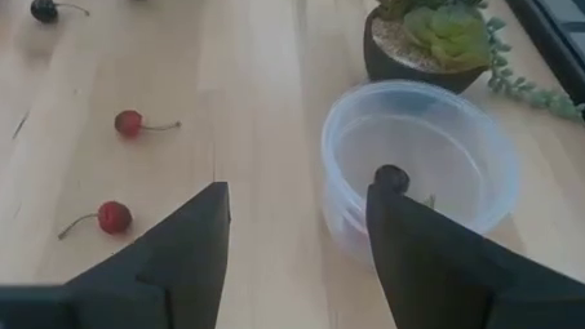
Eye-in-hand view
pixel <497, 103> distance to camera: 38.0 centimeters
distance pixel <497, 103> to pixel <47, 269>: 37.5 centimeters
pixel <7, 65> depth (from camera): 36.2 centimeters
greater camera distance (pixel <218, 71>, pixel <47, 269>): pixel <218, 71>
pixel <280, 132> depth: 34.2 centimeters
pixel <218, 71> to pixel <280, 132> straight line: 8.9 centimeters
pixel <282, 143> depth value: 33.6 centimeters
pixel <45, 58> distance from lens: 37.1 centimeters
